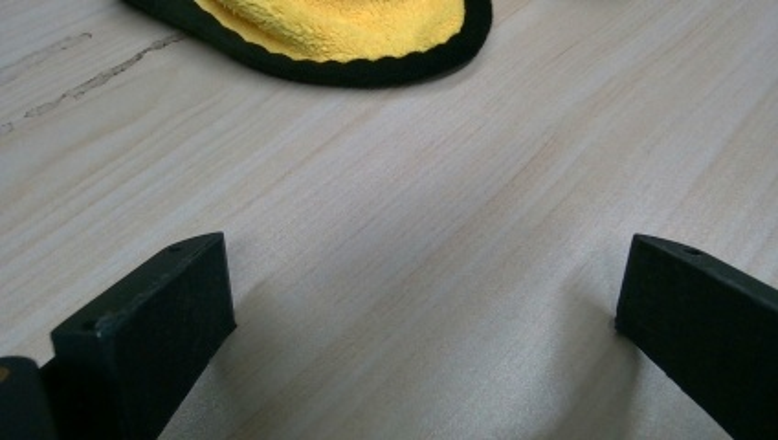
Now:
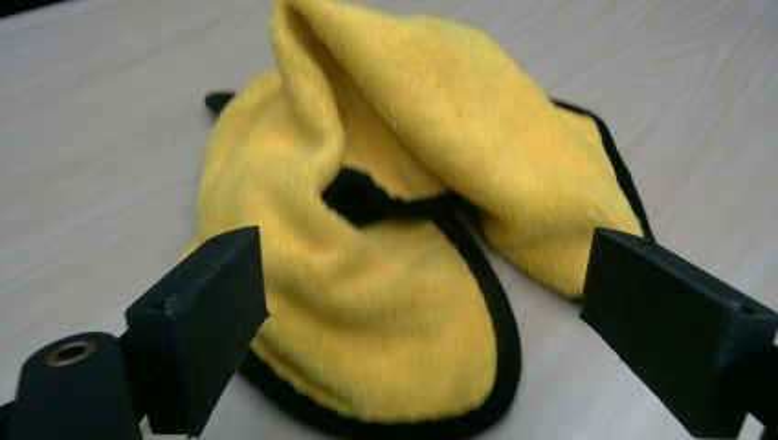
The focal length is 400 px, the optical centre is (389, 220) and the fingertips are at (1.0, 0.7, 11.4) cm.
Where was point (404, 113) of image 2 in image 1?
out of view
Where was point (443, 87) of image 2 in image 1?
out of view
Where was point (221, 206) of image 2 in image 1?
out of view
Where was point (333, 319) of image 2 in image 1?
out of view
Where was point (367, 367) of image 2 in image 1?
[322, 20]
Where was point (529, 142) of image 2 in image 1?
out of view
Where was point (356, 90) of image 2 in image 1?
out of view
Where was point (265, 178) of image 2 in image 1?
out of view
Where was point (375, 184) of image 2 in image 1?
out of view
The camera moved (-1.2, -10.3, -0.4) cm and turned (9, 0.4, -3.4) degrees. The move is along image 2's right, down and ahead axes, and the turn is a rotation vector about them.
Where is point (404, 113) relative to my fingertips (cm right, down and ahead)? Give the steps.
Same point in image 1: out of view, so can't triangulate
Estimated depth ≈ 17.0 cm
Right of the camera = (x − centre x) × depth / focal length = (404 − 389) × 17.0 / 400 = 0.6 cm
Down from the camera = (y − centre y) × depth / focal length = (113 − 220) × 17.0 / 400 = -4.5 cm
Offset = (right, down, depth) − fingertips = (0.6, -4.5, 17.0) − (1.0, 0.7, 11.4) = (-0.4, -5.2, 5.6) cm
Would closing now pinch that exact spot? no
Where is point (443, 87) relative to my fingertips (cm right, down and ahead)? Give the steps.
Same point in image 1: out of view, so can't triangulate
Estimated depth ≈ 17.6 cm
Right of the camera = (x − centre x) × depth / focal length = (443 − 389) × 17.6 / 400 = 2.4 cm
Down from the camera = (y − centre y) × depth / focal length = (87 − 220) × 17.6 / 400 = -5.9 cm
Offset = (right, down, depth) − fingertips = (2.4, -5.9, 17.6) − (1.0, 0.7, 11.4) = (1.4, -6.6, 6.2) cm
Would closing now pinch that exact spot? no
